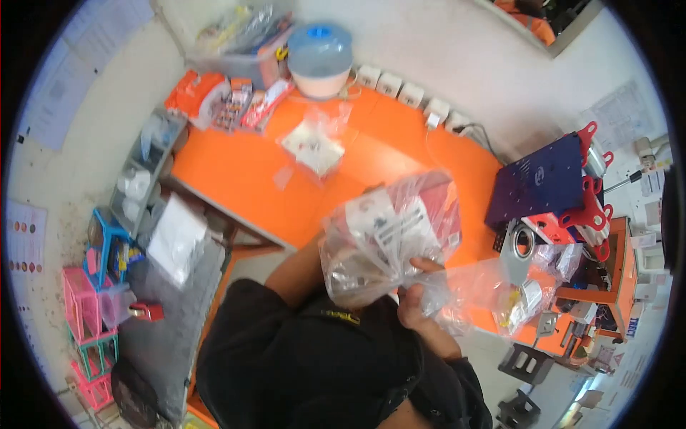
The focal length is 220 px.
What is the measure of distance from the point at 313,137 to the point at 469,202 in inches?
23.26

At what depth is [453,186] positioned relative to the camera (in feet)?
0.88

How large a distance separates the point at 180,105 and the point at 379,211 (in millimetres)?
844

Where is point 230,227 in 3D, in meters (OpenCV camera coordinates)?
(-0.752, 0.047, 1.333)

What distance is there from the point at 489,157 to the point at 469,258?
40.1 centimetres

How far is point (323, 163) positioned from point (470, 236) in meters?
0.59

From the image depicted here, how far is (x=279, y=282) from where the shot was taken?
15.46 inches

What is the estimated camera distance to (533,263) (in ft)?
2.14

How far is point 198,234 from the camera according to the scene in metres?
0.62

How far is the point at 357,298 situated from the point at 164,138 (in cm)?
87.9

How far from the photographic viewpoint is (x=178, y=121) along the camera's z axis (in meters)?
0.59

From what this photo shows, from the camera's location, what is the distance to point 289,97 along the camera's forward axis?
2.307 feet

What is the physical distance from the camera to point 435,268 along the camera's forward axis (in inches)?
8.93

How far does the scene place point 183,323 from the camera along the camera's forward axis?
61.1 cm

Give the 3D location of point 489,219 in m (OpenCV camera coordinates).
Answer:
(0.547, -0.005, 0.688)

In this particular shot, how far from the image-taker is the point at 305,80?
0.63 meters

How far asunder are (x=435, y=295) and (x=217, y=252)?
2.205 ft

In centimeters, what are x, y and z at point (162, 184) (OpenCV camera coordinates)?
(-70.5, -14.1, 63.3)
